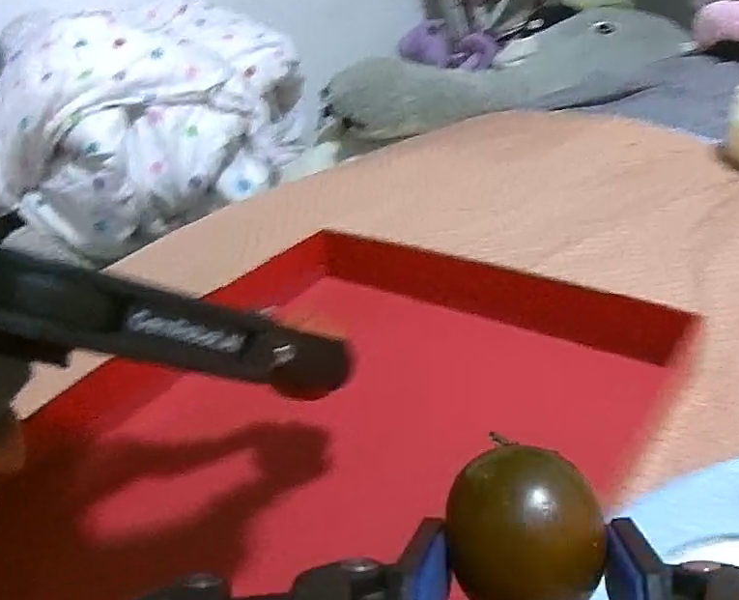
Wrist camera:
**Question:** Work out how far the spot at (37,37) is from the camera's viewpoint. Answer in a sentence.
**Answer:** The estimated depth of the spot at (37,37) from the camera is 911 millimeters.

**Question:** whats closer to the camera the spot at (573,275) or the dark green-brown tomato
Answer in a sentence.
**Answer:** Weighing the spot at (573,275) against the dark green-brown tomato for camera distance, the nearer is the dark green-brown tomato.

